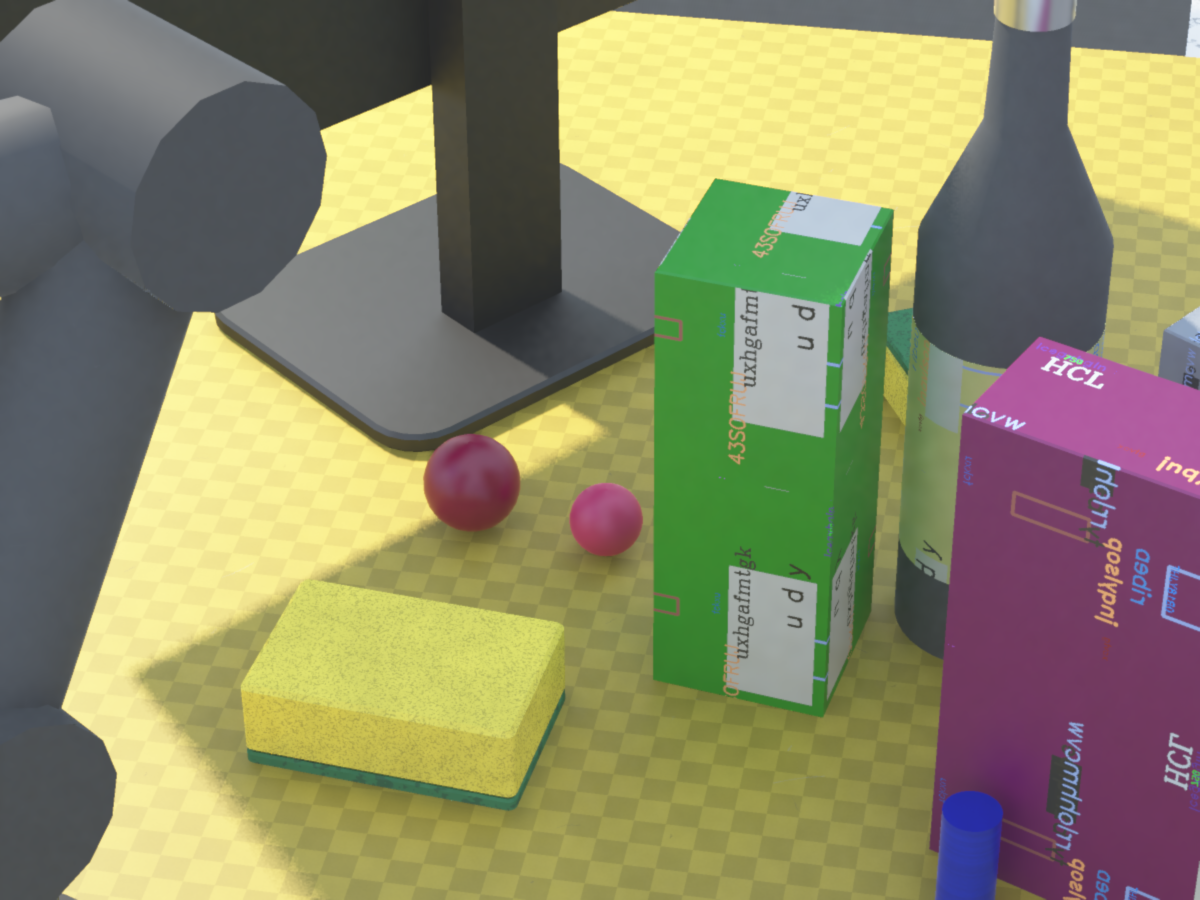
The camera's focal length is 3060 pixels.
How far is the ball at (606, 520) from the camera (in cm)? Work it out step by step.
Physical span ≈ 3.1 cm
Edges: (606, 483), (606, 555)
Apparent span = 555 - 483 = 72 px
Distance from the camera = focal length · physical span / apparent span = 3060 · 3.1 / 72 = 131.8 cm
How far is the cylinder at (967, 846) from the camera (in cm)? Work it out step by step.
Physical span ≈ 2.2 cm
Edges: (939, 844), (999, 849)
Apparent span = √((999 - 939)² + (849 - 844)²) = 60 px
Distance from the camera = focal length · physical span / apparent span = 3060 · 2.2 / 60 = 112.2 cm
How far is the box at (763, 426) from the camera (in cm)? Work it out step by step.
Physical span ≈ 21.2 cm
Edges: (748, 700), (777, 189)
Apparent span = √((777 - 748)² + (700 - 189)²) = 512 px
Distance from the camera = focal length · physical span / apparent span = 3060 · 21.2 / 512 = 126.7 cm
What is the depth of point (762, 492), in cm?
118.9
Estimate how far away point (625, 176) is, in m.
1.60
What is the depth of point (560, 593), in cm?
131.2
